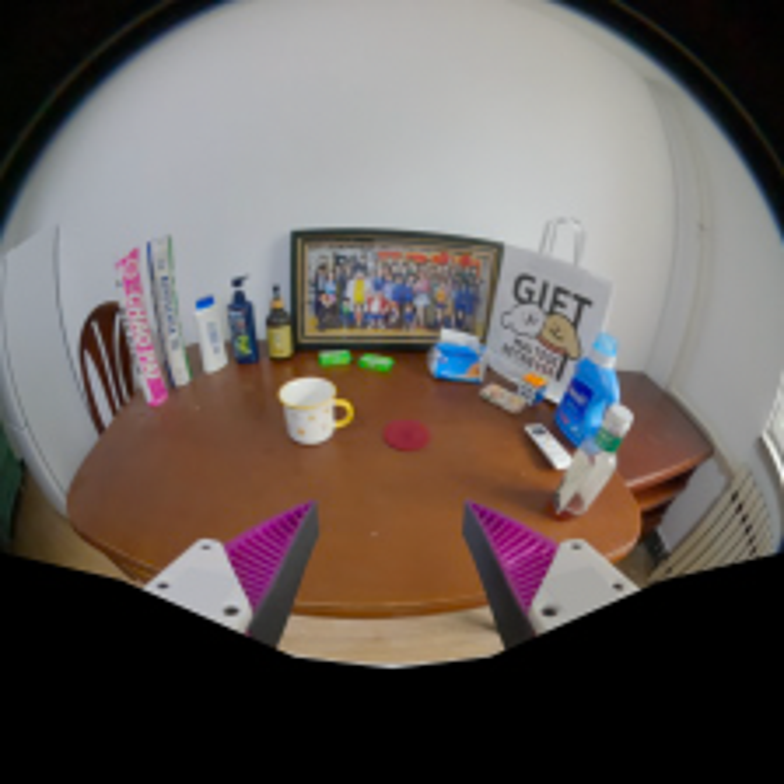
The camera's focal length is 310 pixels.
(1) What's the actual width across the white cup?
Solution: 0.103 m
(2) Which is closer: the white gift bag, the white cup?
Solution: the white cup
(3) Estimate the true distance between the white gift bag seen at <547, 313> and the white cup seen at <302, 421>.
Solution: 0.580 m
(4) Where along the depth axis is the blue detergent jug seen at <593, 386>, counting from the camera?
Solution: 0.494 m
